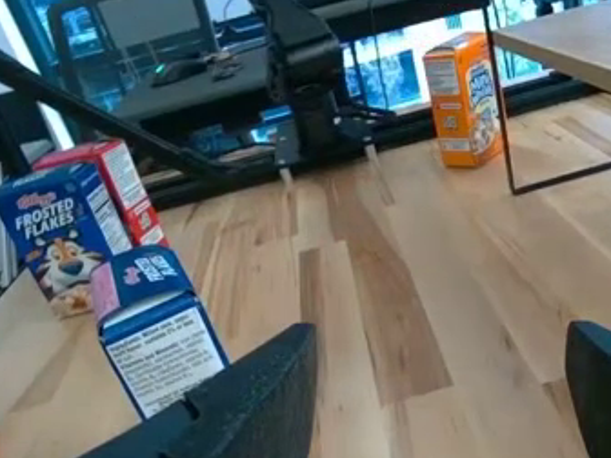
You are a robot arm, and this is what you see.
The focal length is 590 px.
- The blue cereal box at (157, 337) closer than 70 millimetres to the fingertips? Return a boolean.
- False
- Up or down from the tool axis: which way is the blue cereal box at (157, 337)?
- Down
